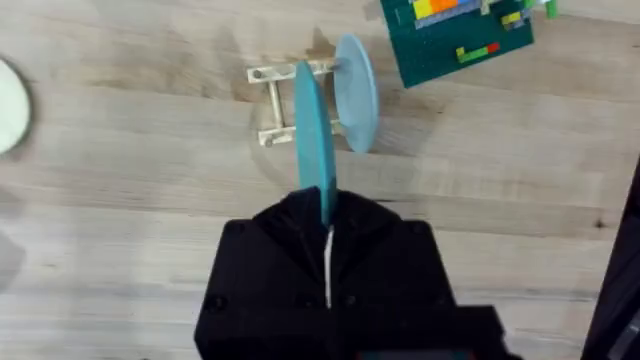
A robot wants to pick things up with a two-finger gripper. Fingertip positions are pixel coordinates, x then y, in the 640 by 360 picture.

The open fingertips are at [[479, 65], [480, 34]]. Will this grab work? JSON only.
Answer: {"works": true}

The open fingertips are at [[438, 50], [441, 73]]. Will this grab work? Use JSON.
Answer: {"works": false, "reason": "misses"}

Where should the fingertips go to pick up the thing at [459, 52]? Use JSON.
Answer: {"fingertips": [[473, 37], [477, 67]]}

